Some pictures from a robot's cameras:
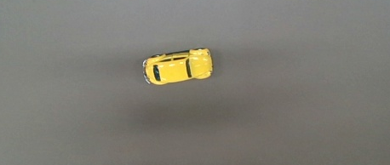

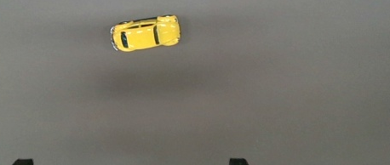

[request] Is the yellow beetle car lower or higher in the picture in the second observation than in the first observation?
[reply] higher
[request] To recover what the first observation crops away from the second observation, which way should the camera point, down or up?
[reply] down
